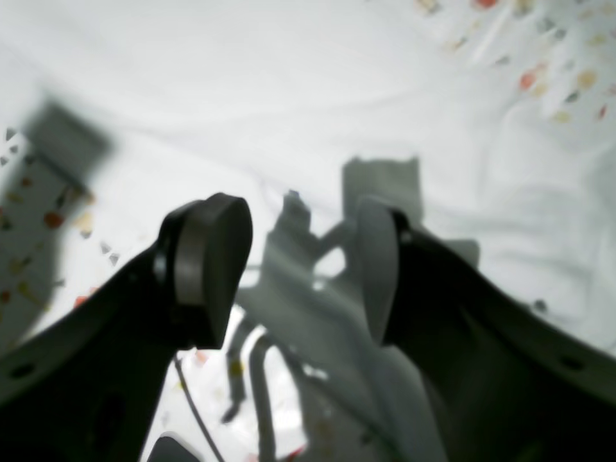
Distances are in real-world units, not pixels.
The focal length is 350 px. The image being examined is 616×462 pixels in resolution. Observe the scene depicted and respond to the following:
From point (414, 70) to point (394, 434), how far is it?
0.788 ft

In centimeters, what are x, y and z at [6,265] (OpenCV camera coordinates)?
(-22.3, 2.5, 24.7)

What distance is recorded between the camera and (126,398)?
0.231 feet

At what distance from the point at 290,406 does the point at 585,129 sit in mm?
265

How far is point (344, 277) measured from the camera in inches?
9.10

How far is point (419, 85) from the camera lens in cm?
24.6

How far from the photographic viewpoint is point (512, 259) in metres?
0.229

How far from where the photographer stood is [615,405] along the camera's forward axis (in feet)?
0.148

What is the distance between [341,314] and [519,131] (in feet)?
0.562

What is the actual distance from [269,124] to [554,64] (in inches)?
7.81

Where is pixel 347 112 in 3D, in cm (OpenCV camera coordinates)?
(2.7, -8.2, 24.4)

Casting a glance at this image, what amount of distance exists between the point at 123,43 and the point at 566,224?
0.325 meters

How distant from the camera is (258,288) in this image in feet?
0.751

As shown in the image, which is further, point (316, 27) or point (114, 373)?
point (316, 27)

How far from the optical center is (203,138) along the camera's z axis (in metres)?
0.239

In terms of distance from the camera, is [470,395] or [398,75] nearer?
[470,395]

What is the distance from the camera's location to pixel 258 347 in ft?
0.734

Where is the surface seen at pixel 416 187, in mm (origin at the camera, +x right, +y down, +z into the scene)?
(72, -29, 240)

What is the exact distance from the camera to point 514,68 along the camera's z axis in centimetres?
24.6

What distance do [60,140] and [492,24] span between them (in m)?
0.316

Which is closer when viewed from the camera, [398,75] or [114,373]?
[114,373]
